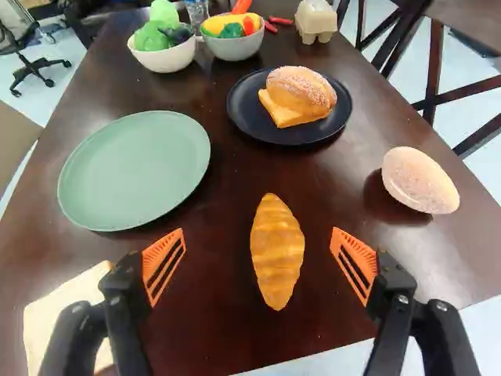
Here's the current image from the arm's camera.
What would you say the width of the croissant is? Measure in mm. Answer in JSON.
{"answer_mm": 62}
How much jaw opening does the pale oval roll require? Measure in mm. Answer in JSON.
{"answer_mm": 68}
Which is farther away in this picture, the dark wooden table or the orange slice? Answer in JSON.
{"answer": "orange slice"}
Which is at a greater distance from the camera, the black plate at x=241, y=108 or the green plate at x=134, y=170? Answer in JSON.
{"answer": "black plate"}
how long is the thing, the croissant
Measure in mm. Answer in JSON.
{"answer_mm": 136}
